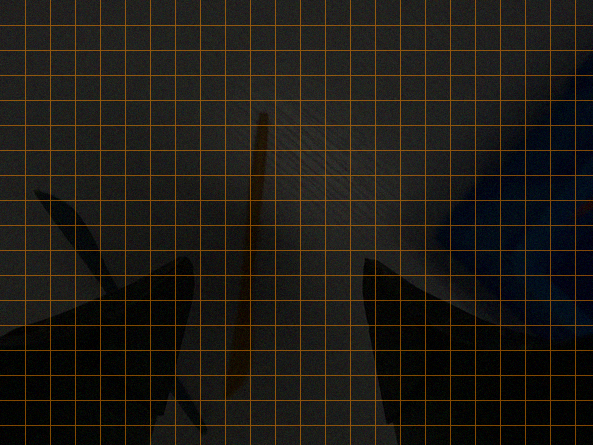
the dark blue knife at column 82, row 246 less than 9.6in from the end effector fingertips yes
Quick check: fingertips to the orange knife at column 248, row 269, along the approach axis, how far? 2in
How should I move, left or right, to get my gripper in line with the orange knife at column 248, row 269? left
